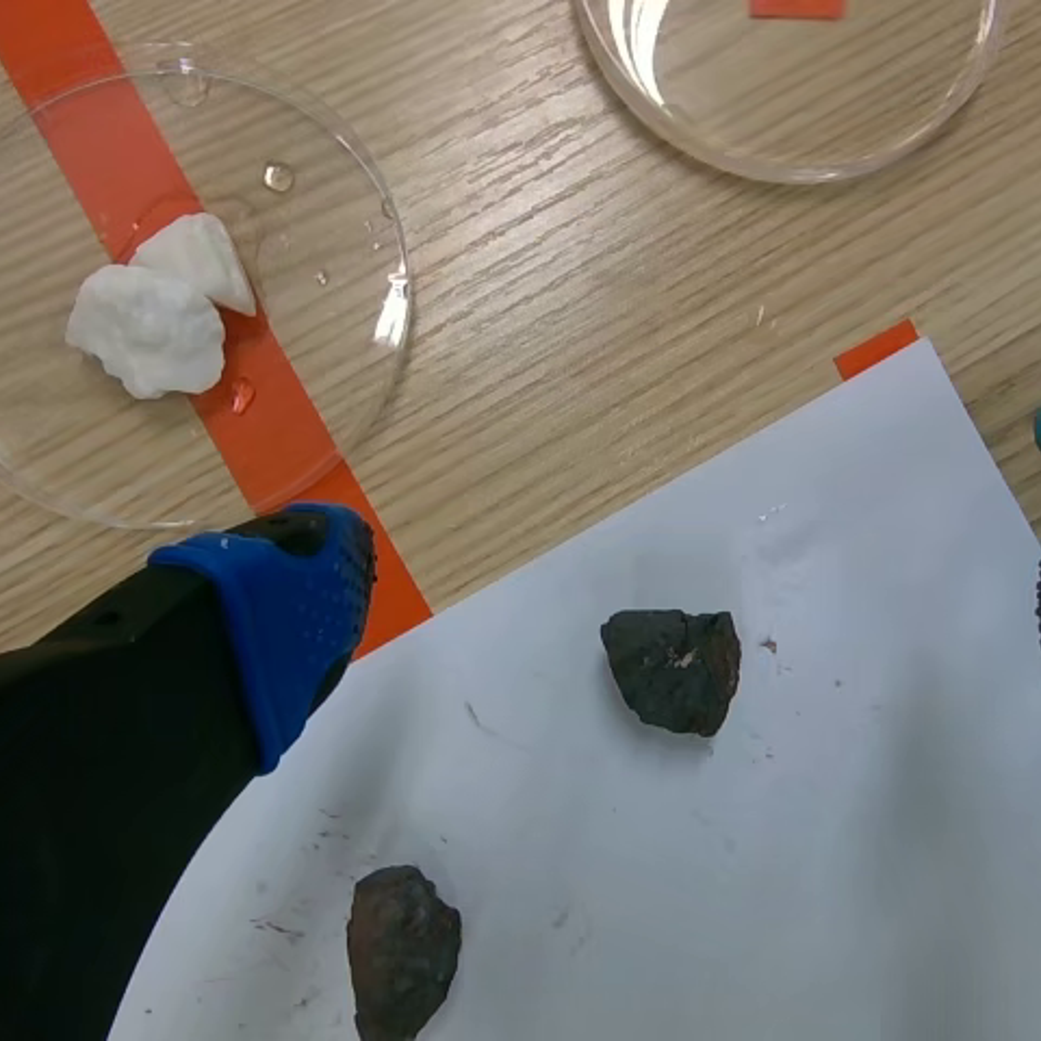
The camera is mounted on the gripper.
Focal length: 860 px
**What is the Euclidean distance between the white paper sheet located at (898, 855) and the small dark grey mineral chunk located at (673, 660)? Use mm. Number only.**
66

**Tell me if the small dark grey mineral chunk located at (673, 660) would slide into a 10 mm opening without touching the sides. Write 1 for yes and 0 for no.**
0

